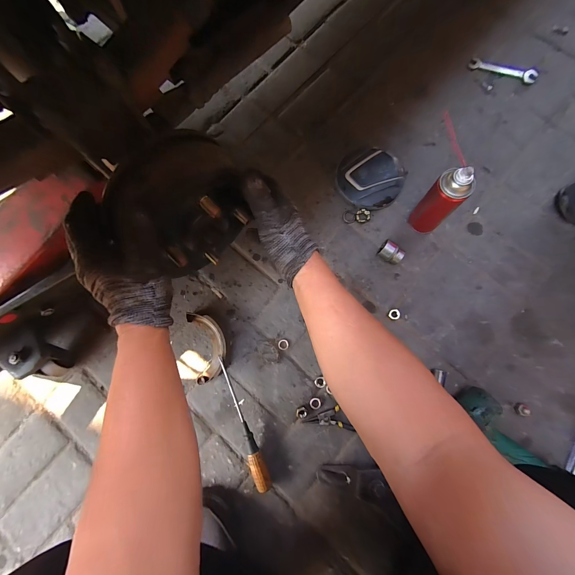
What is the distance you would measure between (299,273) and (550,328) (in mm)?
579

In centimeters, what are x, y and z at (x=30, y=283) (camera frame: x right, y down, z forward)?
(-41.8, -0.8, 44.4)

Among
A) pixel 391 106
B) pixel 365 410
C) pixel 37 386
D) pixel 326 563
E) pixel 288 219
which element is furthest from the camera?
pixel 391 106

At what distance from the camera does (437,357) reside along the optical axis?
0.549 meters

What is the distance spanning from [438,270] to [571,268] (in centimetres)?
27.7

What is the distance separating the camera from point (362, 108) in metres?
0.642

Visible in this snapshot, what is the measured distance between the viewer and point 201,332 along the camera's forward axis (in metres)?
0.569

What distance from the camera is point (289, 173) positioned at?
643 mm

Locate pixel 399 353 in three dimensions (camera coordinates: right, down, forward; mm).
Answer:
(112, 65, 272)

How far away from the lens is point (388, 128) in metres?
0.631

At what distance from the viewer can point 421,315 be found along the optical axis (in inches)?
21.92

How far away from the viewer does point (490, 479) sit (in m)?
0.192

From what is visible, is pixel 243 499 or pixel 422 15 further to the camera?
pixel 422 15

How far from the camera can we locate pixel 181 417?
25.8cm

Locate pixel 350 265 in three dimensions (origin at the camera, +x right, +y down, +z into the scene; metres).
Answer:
(0.136, -0.047, 0.587)

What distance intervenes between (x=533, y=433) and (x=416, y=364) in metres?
0.465

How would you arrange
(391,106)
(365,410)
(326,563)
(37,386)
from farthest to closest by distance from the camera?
(391,106), (37,386), (326,563), (365,410)

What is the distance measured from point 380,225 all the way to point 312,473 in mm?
520

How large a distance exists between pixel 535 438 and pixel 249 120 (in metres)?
0.894

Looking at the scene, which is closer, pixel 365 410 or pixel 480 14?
pixel 365 410

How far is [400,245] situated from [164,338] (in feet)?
1.651

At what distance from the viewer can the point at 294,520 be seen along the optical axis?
50.6cm

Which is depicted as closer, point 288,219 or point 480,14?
point 288,219
